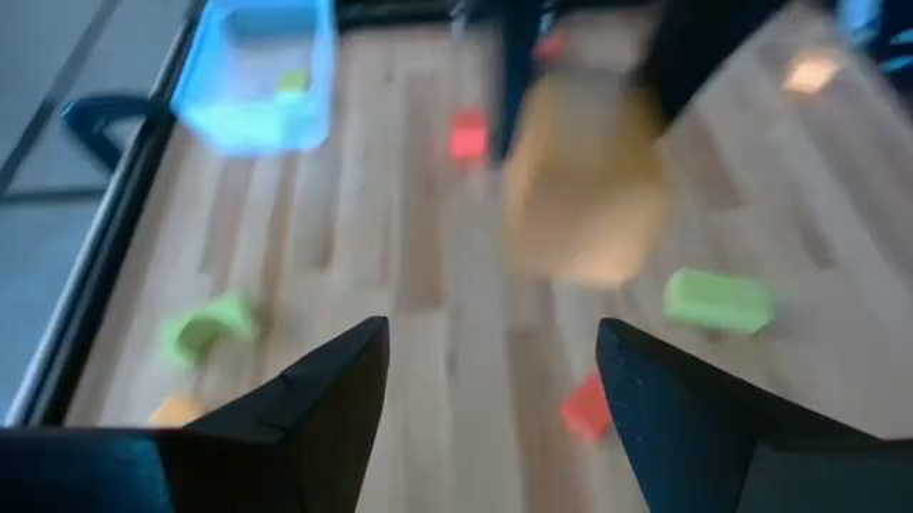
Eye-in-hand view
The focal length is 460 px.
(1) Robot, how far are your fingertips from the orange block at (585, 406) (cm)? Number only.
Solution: 21.9
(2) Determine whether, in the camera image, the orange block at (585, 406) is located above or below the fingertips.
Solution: below
